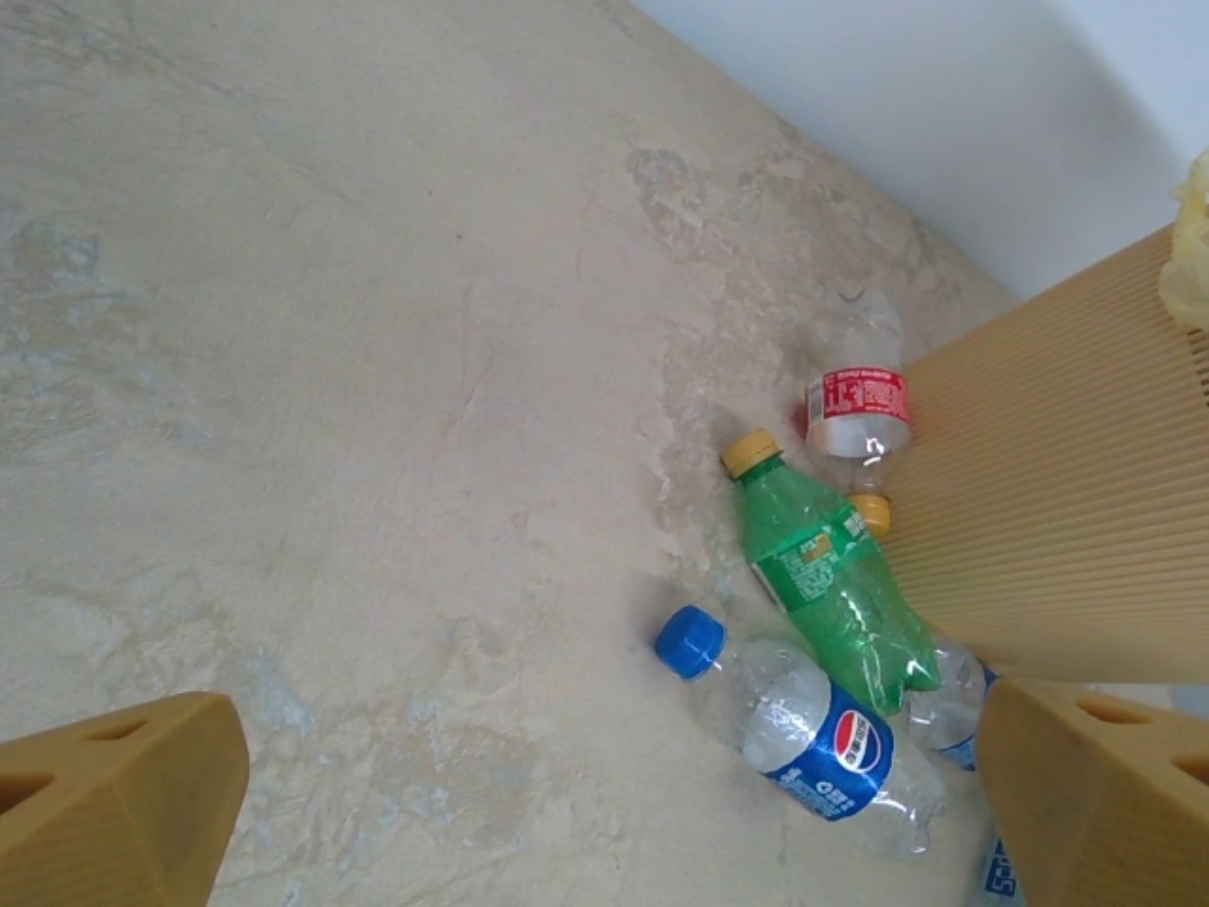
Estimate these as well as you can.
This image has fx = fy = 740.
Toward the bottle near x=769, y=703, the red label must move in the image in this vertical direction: down.
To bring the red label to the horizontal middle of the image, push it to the left.
